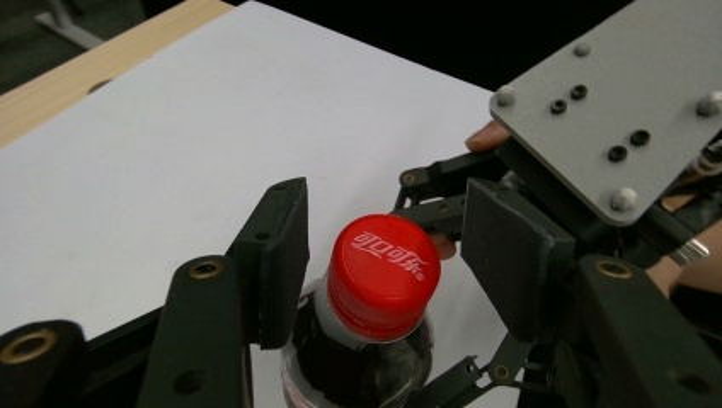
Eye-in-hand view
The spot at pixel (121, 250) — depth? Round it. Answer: 29 cm
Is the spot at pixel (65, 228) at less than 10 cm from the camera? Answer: no
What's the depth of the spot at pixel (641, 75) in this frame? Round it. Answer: 12 cm
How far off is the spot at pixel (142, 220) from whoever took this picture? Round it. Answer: 31 cm
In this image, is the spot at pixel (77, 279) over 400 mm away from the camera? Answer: no
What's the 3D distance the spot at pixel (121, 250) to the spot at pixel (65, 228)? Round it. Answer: 5 cm
